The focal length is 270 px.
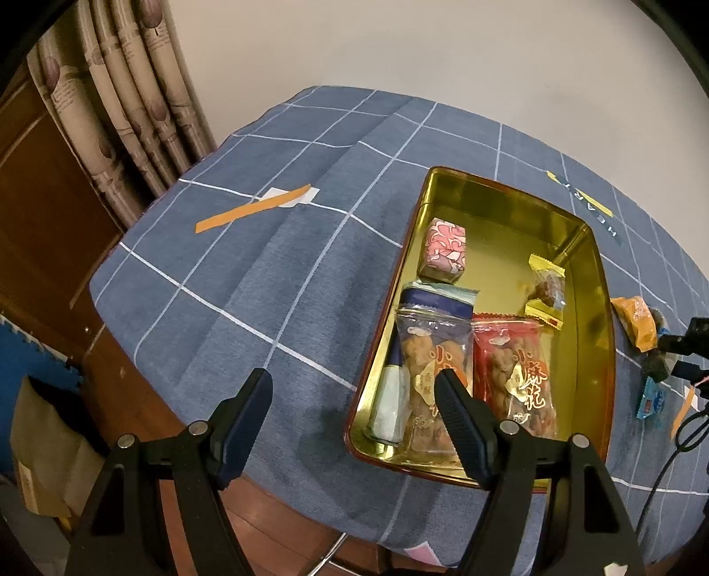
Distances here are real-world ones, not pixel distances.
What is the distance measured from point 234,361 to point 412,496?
0.16 m

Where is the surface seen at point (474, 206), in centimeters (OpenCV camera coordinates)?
(12.0, -9.4, 24.1)

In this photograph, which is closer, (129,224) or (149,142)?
(149,142)

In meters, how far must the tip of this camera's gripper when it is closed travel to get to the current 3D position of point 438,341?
0.06

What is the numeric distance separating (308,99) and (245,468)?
57.7cm

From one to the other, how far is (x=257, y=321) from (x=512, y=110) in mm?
525

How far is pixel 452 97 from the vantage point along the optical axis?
38.0cm

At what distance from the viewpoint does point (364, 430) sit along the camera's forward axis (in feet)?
0.48

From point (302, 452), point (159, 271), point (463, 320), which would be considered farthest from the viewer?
point (159, 271)

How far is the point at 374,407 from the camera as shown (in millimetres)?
156

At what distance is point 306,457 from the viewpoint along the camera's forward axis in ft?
0.51

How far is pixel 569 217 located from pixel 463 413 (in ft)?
0.79

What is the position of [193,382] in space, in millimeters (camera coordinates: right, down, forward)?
(-123, 63, 179)

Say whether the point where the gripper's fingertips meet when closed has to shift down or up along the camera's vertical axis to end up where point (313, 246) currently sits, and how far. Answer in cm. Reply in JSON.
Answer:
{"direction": "up", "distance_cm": 8.0}

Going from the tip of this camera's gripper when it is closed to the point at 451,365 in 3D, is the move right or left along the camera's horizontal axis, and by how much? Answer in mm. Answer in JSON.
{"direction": "right", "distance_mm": 58}

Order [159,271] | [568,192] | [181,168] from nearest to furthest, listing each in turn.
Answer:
1. [159,271]
2. [568,192]
3. [181,168]

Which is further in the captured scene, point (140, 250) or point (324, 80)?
point (324, 80)

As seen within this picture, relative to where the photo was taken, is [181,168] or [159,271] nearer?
[159,271]

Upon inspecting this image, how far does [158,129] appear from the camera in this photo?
1.851 feet

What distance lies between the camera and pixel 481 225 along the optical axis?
24.6 centimetres

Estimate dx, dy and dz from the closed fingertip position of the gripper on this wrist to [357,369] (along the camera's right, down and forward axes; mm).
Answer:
(3, 12, 52)

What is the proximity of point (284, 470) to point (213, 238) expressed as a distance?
8.94 inches

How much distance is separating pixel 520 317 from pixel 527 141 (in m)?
0.38

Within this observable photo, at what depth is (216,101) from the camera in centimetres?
60.5

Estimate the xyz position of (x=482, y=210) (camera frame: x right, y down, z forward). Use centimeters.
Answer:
(12.9, -9.0, 24.1)

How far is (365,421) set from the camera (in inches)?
5.86

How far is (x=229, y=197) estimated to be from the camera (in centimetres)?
28.2
